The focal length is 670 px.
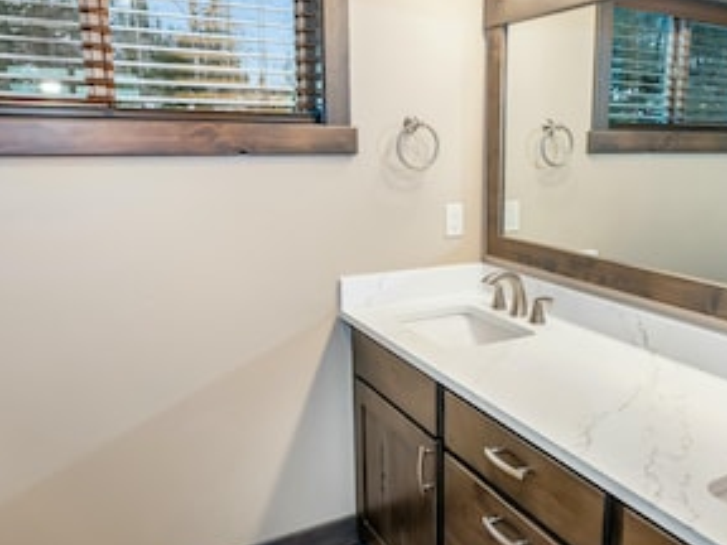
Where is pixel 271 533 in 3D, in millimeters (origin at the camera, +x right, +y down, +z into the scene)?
(-281, 866, 2329)

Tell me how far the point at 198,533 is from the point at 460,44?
70.7 inches

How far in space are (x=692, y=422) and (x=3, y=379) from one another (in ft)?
5.66

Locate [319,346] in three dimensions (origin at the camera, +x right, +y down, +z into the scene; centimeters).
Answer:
(-12, 24, 227)

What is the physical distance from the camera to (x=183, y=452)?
2169 millimetres

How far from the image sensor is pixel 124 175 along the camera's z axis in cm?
195

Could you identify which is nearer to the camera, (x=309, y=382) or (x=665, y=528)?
(x=665, y=528)

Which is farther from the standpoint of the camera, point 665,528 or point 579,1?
point 579,1

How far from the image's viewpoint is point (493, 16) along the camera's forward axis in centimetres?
220

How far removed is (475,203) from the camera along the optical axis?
241 centimetres

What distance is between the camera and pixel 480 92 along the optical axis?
91.2 inches

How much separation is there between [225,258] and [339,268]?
1.18 ft

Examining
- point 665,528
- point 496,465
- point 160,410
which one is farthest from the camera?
point 160,410

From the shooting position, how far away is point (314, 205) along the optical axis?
217 centimetres

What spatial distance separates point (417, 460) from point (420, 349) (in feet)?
1.03

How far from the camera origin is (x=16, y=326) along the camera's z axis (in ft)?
6.36

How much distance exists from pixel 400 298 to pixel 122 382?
2.86ft

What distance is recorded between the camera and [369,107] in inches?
85.5

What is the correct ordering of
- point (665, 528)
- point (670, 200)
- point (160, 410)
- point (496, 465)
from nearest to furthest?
point (665, 528), point (496, 465), point (670, 200), point (160, 410)

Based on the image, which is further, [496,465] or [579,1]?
[579,1]

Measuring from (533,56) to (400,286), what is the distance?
889mm

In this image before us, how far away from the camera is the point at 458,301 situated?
2348 millimetres

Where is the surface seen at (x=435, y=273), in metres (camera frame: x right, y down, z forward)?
(0.27, 0.00, 2.37)
